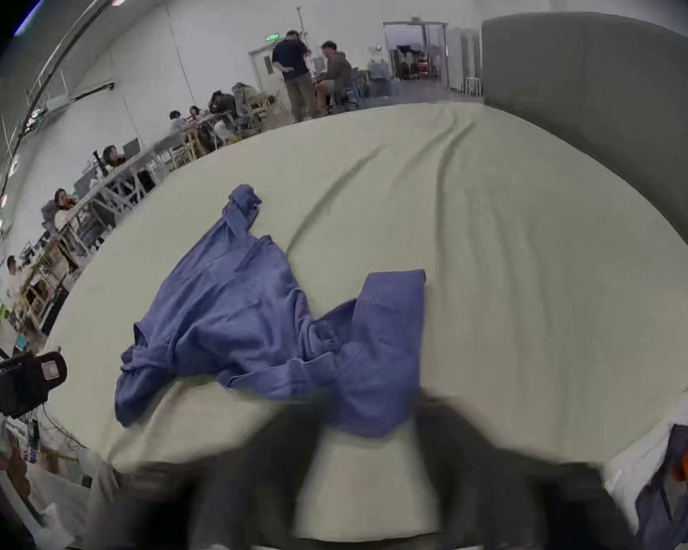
1. When you look at this picture and think about how far things are from the camera, which would you say is nearer, the spot at 464,256 or the spot at 411,357?
The spot at 411,357
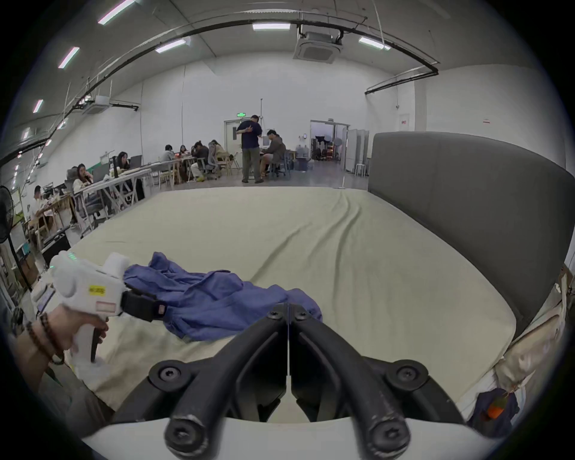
2. When you look at this picture and think about how far things are from the camera, which would you say is nearer, the spot at 367,115 or the spot at 367,317?
The spot at 367,317
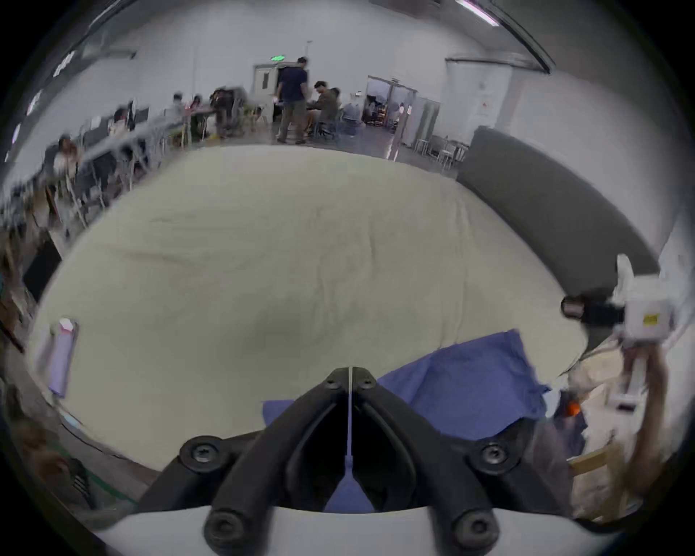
3. When you look at this picture and think about how far things are from the camera, which would you say is nearer, the spot at 334,161 or the spot at 204,373?
The spot at 204,373
